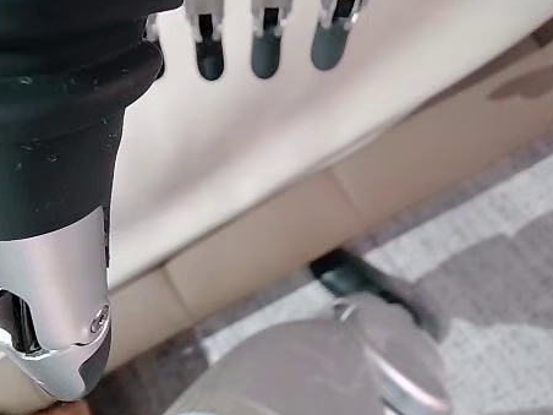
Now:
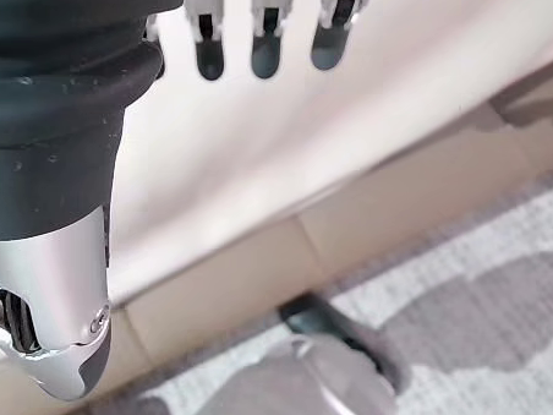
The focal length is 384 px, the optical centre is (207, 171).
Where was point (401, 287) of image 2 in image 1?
[437, 239]
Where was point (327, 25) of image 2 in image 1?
on the gripper
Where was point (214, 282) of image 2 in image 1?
[249, 239]
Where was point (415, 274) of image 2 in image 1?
[451, 226]
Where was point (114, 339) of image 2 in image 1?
[155, 299]
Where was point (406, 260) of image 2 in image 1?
[441, 212]
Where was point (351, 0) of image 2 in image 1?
on the gripper
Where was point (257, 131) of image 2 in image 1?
[287, 81]
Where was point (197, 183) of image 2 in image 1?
[228, 139]
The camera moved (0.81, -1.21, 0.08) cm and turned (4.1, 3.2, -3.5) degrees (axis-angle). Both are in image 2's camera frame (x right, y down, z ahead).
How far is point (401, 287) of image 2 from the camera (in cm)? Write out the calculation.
Same point in image 1: (437, 239)
Lens distortion: small
Without the rotation = (437, 239) rotated by (-4.1, -3.2, 3.5) degrees = (407, 278)
Shift in y = 278 - 287 = -9 px, too small to triangulate
Estimated depth ≈ 59.3 cm
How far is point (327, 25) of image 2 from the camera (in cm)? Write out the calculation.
Same point in image 1: it moves with the camera, so can't triangulate
Estimated depth ≈ 16.2 cm
